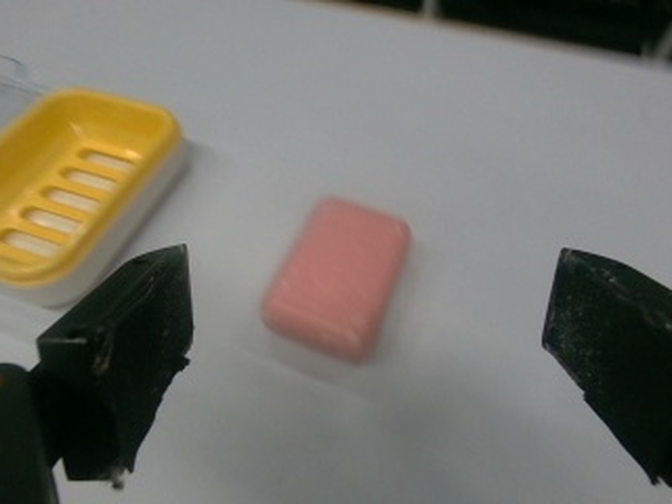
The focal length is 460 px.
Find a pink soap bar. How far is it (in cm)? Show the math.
Position in the image: (328, 297)
Opposite edges: (289, 257), (389, 295)
Size in pixels = √((389 - 289)² + (295 - 257)²) = 107 px
True size ≈ 5.0 cm
Depth = focal length × true size / size in pixels = 460 × 5.0 / 107 = 21.5 cm
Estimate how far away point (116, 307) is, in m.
0.063
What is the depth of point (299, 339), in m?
0.209
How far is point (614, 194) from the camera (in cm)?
28.7
